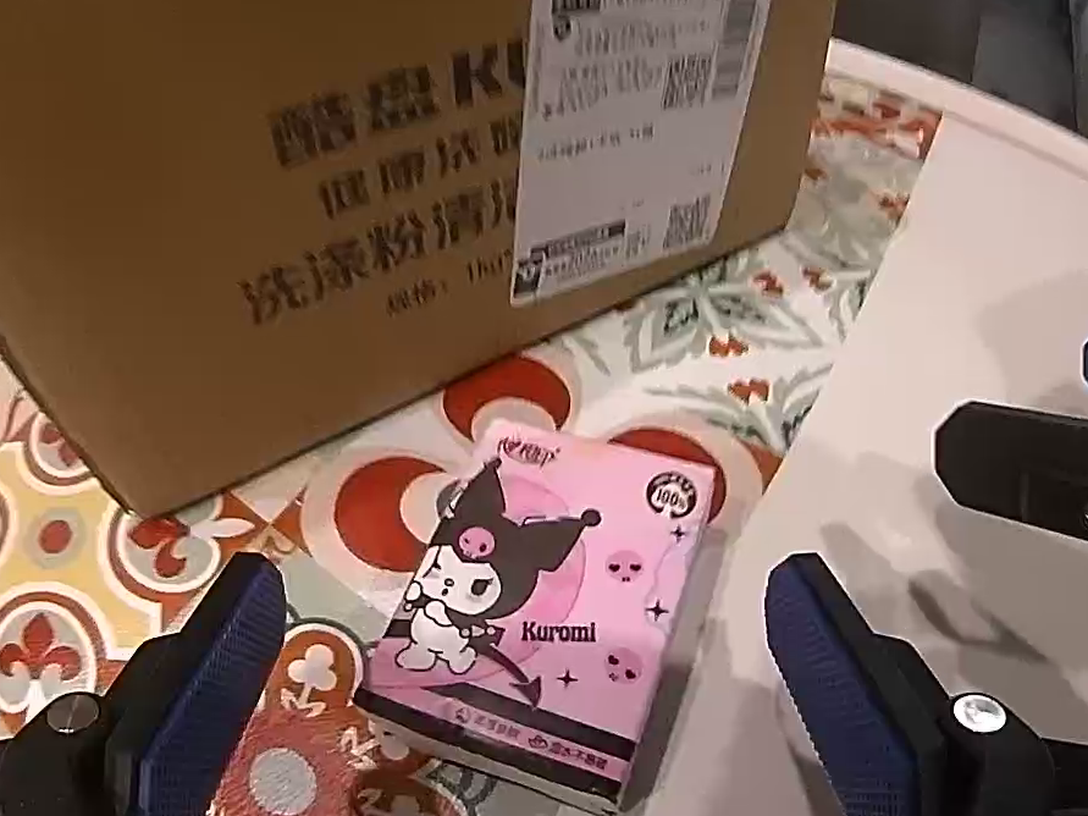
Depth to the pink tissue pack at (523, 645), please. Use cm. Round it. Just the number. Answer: 13
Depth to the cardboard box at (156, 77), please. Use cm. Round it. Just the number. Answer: 11
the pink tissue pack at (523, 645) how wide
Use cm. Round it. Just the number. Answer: 5
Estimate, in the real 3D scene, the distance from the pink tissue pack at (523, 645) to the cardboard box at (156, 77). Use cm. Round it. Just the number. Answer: 12
